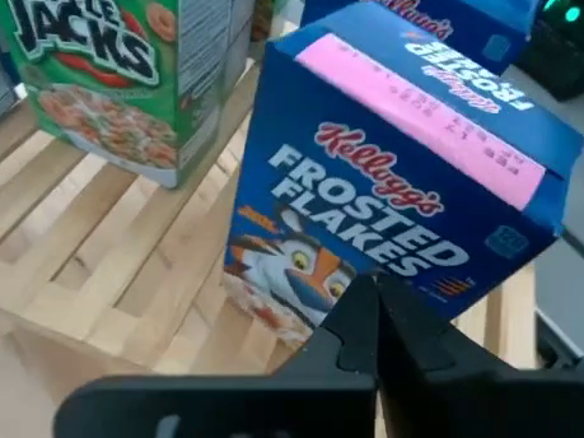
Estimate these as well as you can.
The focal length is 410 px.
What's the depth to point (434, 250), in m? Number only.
0.092
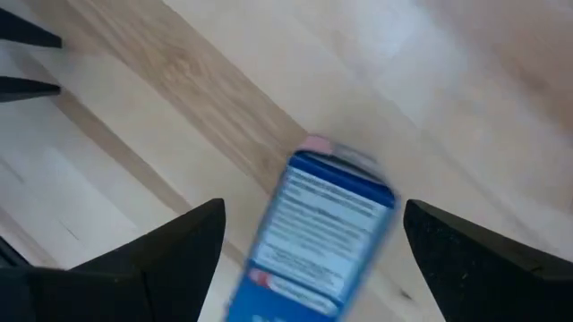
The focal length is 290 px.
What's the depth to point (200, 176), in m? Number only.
0.188
